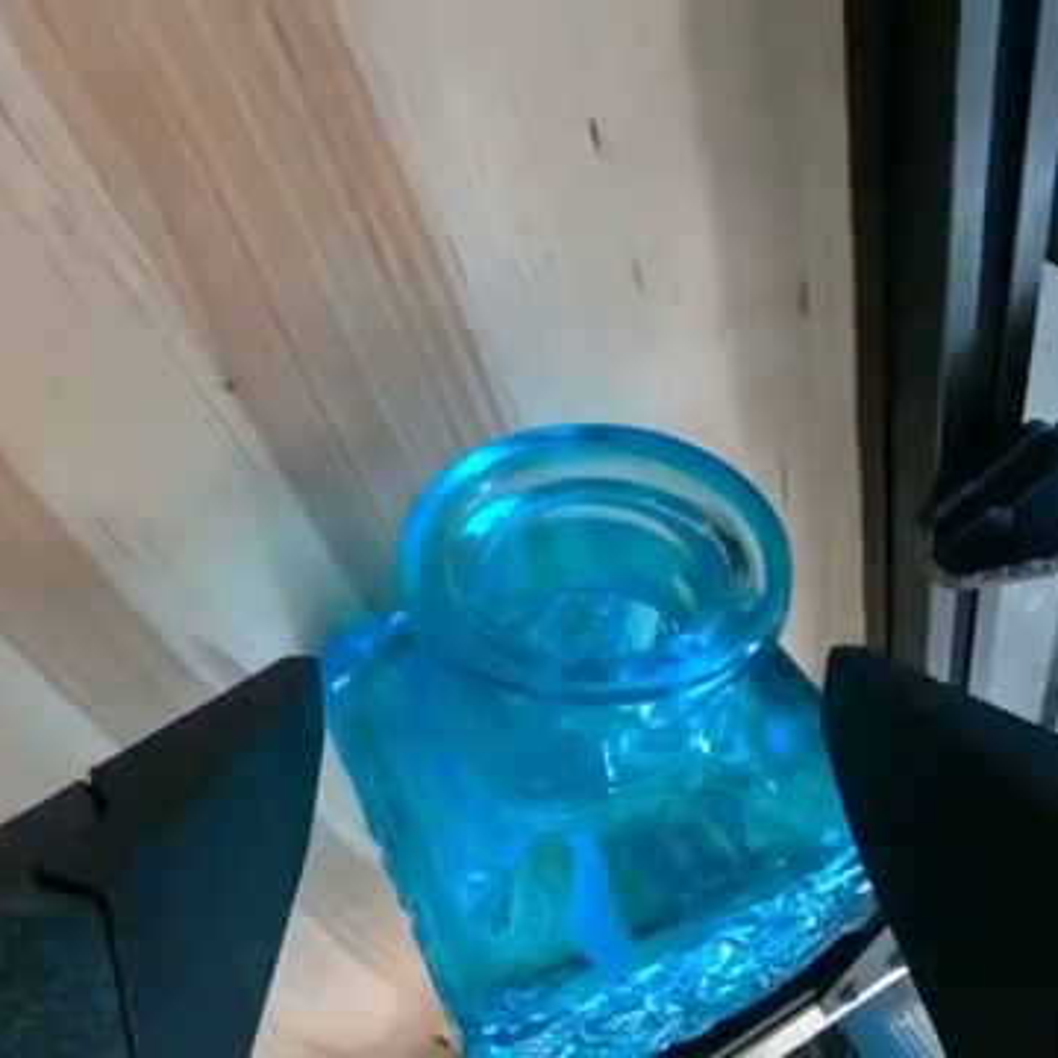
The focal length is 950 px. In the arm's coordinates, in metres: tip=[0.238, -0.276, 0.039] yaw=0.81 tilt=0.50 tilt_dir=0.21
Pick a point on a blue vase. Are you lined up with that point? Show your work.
Blue vase: pixel (574, 703)
Where the gripper would land: (505, 590)
Error right in the image ~ 0.004 m
Error up in the image ~ -0.010 m
Image right, in the arm's axes = (cos(yaw), sin(yaw)) = (cos(0.81), sin(0.81)) = (0.689, 0.724)
Image up, in the arm's axes = (-sin(yaw), cos(yaw)) = (-0.724, 0.689)
Move = error right * image right + error up * image up = 0.004 * (0.689, 0.724) + (-0.010) * (-0.724, 0.689) = (0.010, -0.004) m
Goal = tip + move = (0.238, -0.276) + (0.010, -0.004) = (0.248, -0.280) m
Distance to move = sqrt(0.010**2 + (-0.004)**2) = 0.011 m
Lined up (within 0.02 m)? 0.011 < 0.02, so yes
